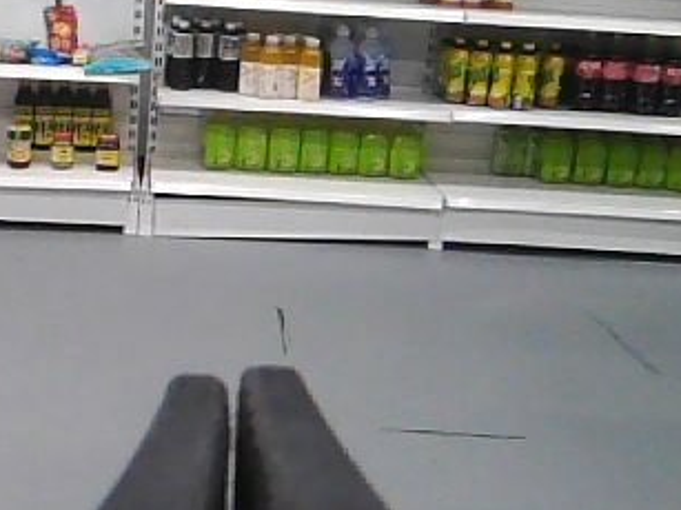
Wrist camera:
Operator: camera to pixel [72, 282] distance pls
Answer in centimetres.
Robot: 278.8 cm
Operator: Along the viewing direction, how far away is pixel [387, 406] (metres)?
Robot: 2.387 m
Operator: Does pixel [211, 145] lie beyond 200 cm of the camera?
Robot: yes
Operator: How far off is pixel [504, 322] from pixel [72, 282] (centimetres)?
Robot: 111.3 cm
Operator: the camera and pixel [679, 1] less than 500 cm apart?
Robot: yes
